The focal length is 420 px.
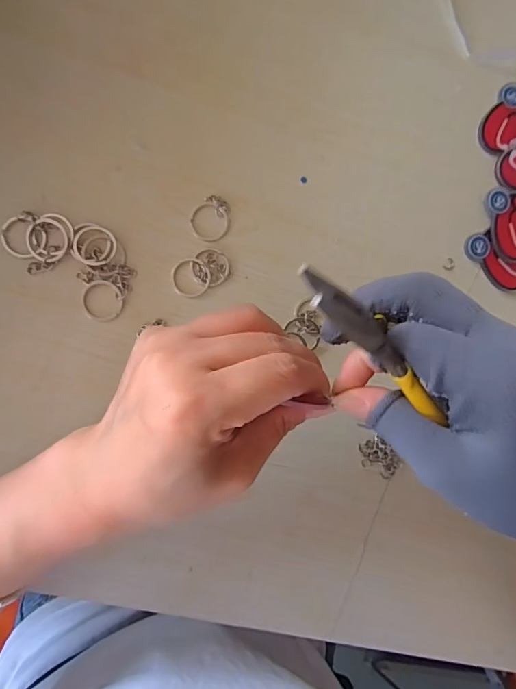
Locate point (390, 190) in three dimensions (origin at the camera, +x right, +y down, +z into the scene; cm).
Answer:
(9.1, -10.6, 29.0)

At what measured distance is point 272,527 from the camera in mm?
278

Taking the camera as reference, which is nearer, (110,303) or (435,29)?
(110,303)

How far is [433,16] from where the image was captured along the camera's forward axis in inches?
11.72

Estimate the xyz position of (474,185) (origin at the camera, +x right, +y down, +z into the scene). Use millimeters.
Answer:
(153, -112, 300)

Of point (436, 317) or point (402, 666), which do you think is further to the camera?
point (402, 666)

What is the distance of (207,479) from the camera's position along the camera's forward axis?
16.5 cm

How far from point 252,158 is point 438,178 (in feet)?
0.43

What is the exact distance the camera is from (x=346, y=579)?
0.28 metres

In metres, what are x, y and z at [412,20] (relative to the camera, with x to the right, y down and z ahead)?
(0.108, -0.227, 0.296)

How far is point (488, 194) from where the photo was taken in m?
0.30

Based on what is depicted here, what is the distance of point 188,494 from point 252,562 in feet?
0.46

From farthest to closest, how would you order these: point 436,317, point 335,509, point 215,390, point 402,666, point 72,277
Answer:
point 402,666, point 335,509, point 72,277, point 436,317, point 215,390

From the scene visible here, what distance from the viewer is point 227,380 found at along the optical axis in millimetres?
150

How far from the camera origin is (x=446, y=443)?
166mm

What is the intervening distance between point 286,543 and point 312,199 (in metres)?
0.23

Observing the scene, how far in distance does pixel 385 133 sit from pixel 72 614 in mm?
453

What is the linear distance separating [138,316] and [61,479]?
4.40 inches

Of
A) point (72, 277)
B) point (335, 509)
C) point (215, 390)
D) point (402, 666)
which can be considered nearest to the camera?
point (215, 390)

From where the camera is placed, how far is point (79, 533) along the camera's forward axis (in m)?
0.18

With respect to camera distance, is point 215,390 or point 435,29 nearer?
point 215,390

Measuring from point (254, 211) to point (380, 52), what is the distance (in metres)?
0.15

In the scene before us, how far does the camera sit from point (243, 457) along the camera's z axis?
0.574 feet
